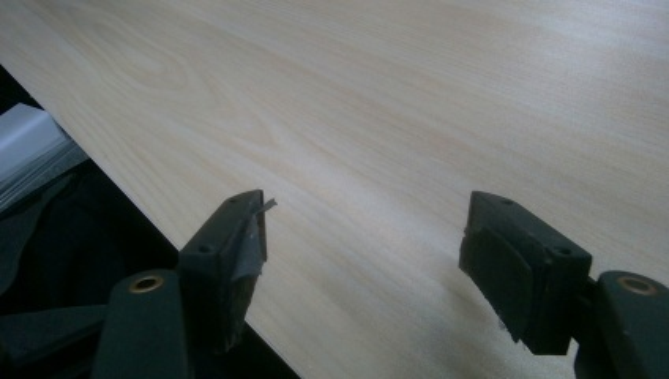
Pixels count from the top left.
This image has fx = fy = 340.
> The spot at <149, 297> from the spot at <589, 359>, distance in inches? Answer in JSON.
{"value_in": 3.1}
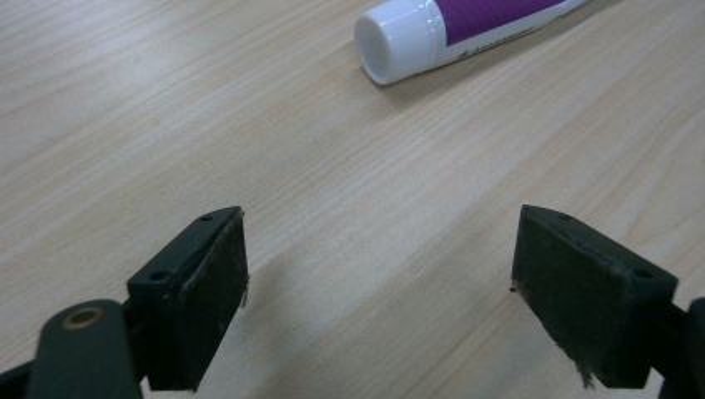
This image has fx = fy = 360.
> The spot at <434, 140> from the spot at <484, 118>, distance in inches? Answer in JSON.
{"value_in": 0.9}
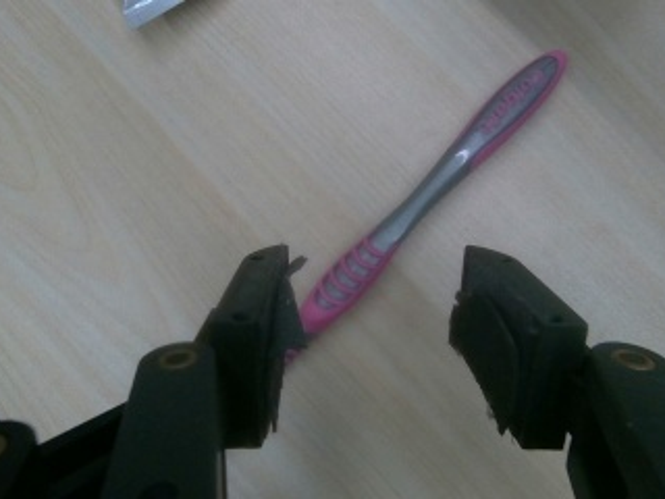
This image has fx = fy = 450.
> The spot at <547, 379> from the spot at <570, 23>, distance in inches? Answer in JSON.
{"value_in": 4.9}
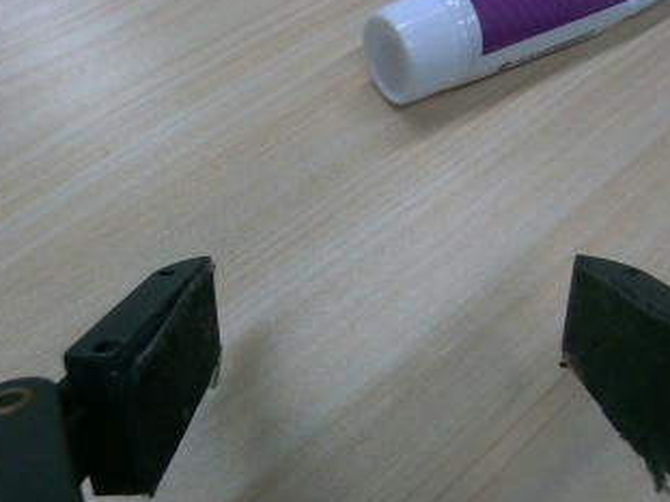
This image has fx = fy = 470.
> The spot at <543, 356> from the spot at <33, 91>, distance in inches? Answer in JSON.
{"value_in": 6.8}
